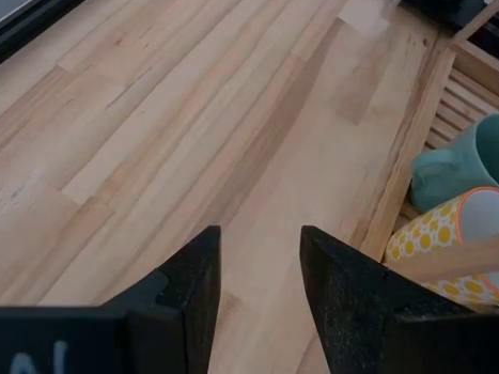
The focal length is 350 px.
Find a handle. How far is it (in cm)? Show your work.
Location: (433, 159)
Edge pixels: (413, 173), (453, 153)
Size in pixels = √((453 − 413)² + (173 − 153)²) = 45 px
Physical size ≈ 4.3 cm
Distance from the camera = focal length × physical size / size in pixels = 350 × 4.3 / 45 = 33.4 cm
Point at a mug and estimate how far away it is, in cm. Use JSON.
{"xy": [497, 155], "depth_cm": 34.3}
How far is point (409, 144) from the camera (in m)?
0.402
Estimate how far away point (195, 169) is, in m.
0.338
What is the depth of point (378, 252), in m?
0.335
